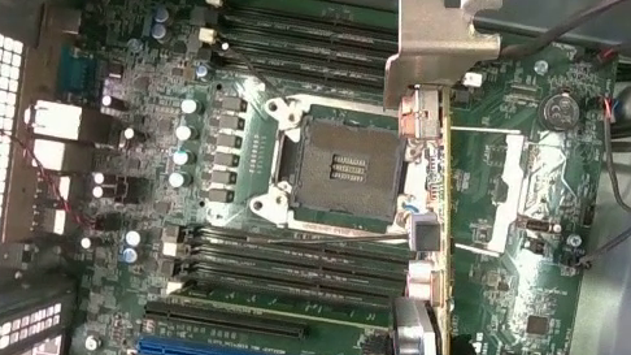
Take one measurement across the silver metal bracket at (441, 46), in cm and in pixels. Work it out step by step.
True span ~ 2.4 cm
Opposite edges: (399, 46), (499, 46)
Span in the image = 499 - 399 = 100 px
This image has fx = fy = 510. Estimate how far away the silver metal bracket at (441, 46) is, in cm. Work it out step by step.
Depth = focal length * true span / span in the image = 510 * 2.4 / 100 = 12.2 cm
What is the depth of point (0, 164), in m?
0.244
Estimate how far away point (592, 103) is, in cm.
28.8
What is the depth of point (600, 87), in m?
0.292
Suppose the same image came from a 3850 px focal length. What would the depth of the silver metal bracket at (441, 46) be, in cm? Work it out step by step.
Depth = focal length * true span / span in the image = 3850 * 2.4 / 100 = 92.4 cm
